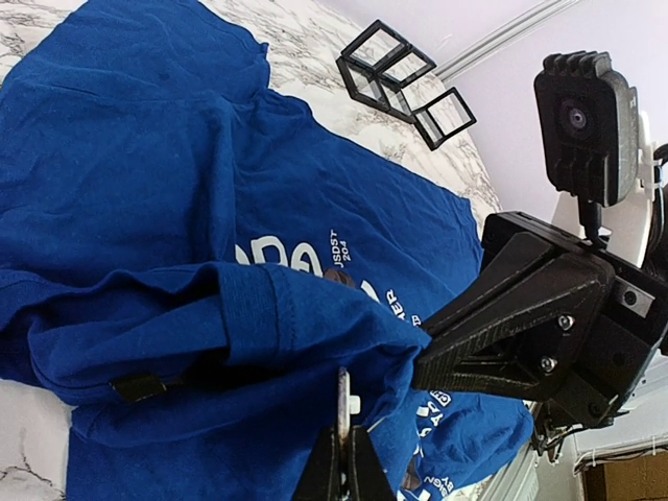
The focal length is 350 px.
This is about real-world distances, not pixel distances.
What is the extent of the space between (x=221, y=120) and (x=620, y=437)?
955 millimetres

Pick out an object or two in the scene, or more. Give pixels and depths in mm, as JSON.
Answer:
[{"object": "small black clip", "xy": [136, 388], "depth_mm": 108}]

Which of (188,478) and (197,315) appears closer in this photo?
(197,315)

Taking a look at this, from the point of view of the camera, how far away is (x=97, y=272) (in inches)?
5.47

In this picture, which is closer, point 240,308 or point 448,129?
point 240,308

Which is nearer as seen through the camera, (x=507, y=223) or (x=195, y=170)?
(x=507, y=223)

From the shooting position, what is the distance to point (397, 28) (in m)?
0.602

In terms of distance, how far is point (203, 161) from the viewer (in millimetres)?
205

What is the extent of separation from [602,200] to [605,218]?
0.129ft

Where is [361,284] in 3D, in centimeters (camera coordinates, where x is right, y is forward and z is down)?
(1.6, 27.9, 2.2)

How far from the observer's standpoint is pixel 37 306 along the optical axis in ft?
0.354

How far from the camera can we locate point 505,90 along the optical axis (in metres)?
0.708

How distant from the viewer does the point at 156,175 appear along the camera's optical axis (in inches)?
7.25

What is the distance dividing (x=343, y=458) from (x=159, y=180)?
0.587ft

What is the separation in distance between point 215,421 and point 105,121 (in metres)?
0.177

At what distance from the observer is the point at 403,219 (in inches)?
14.47

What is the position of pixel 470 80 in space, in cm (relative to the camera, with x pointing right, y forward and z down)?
(32.2, 76.2, -43.8)

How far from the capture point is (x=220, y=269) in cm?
10.7
